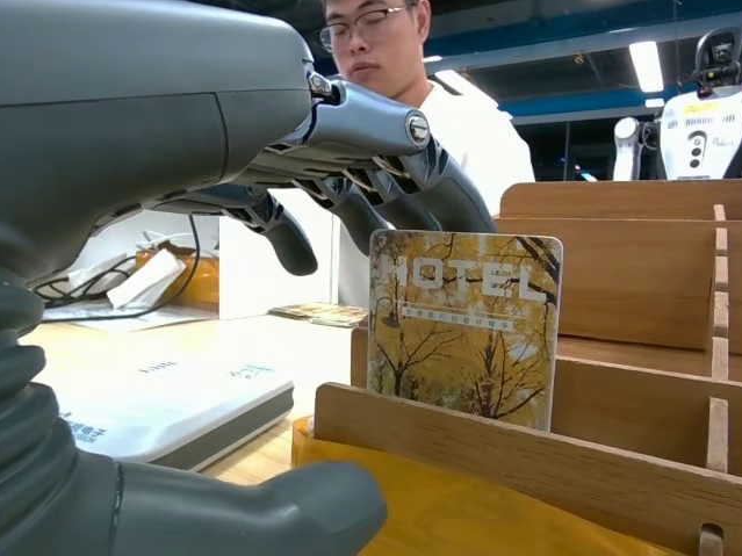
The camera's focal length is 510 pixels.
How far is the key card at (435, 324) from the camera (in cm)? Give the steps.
Physical size ≈ 4.9 cm
Edges: (368, 320), (557, 334)
Apparent size = √((557 − 368)² + (334 − 320)²) = 190 px
Distance from the camera = focal length × physical size ÷ apparent size = 510 × 4.9 ÷ 190 = 13.2 cm
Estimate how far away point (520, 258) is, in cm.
11.7
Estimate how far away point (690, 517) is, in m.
0.091
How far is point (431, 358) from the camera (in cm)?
12.9
